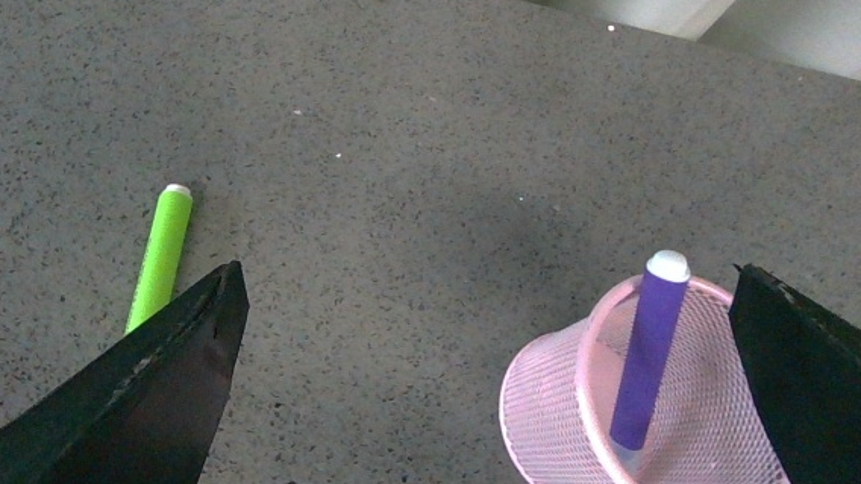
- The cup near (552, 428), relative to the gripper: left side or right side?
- right
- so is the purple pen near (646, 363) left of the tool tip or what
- nope
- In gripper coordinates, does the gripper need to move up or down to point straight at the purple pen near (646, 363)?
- down
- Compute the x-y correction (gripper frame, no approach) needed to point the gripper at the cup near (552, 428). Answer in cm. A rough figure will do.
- 4 cm right and 13 cm down
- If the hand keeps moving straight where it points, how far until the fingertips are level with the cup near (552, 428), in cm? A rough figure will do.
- about 7 cm
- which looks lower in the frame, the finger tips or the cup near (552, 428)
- the cup near (552, 428)
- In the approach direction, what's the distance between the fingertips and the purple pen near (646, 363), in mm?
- about 81 mm
